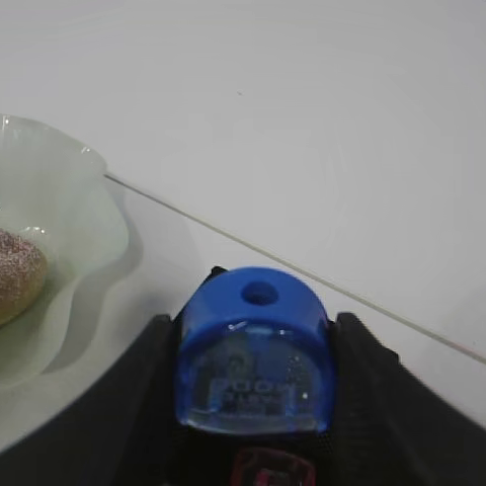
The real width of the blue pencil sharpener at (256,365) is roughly 3.1 centimetres.
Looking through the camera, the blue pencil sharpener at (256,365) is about 10.4 centimetres away.
